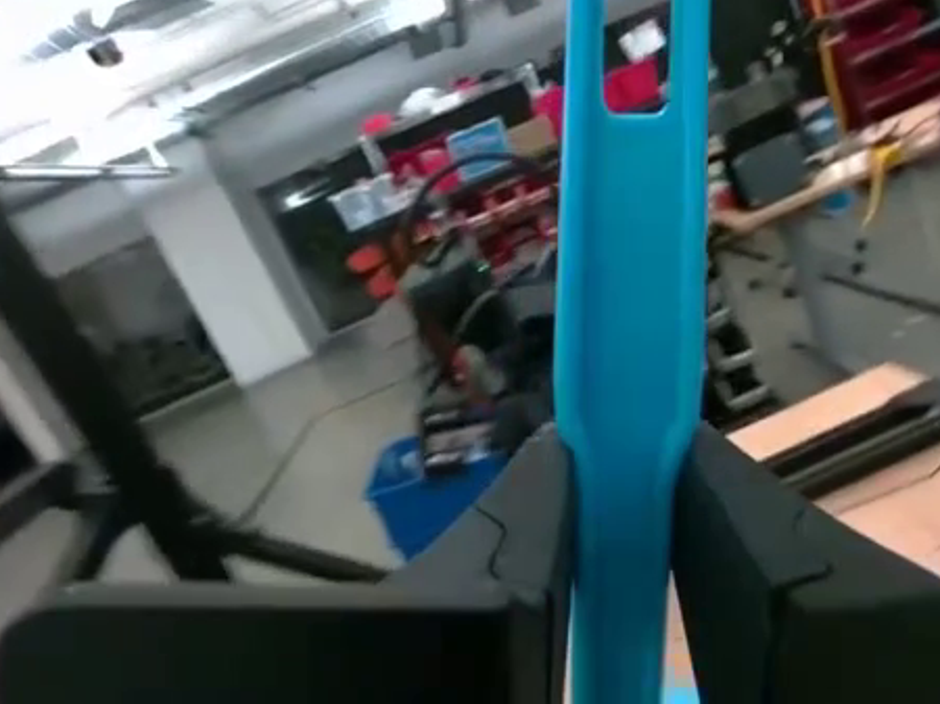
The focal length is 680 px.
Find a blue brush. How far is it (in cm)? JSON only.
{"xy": [631, 163], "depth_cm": 8.6}
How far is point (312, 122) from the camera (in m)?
4.936
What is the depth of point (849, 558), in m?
0.062
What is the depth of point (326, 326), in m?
5.331
